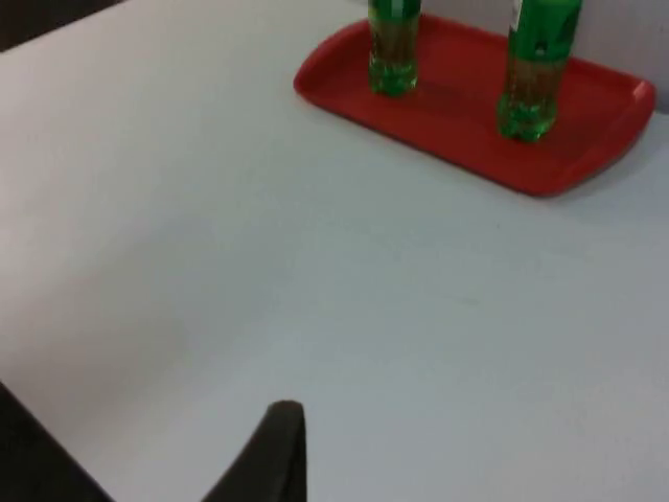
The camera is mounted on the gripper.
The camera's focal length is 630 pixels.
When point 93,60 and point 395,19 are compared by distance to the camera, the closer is point 395,19.
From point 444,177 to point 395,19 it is 18.5 cm.
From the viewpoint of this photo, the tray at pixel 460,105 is 72.8 cm away.
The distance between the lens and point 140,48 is 86.8 cm.
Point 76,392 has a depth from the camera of 48.5 cm.
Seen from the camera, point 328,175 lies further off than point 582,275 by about 11.4 cm.
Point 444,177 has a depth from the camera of 64.4 cm.
